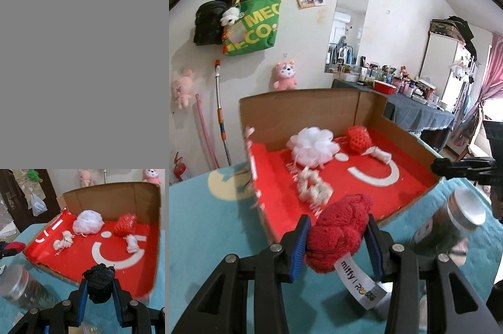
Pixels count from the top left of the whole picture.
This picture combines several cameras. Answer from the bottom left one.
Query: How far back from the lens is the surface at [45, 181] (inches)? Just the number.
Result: 53.7
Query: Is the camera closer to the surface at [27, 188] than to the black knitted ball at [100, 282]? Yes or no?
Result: No.
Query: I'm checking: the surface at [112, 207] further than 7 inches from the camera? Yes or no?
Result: Yes.
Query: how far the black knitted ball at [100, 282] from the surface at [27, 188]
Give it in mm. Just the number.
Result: 1562
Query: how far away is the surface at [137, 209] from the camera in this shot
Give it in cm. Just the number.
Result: 28.3
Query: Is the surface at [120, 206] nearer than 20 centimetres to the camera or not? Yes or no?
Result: No.
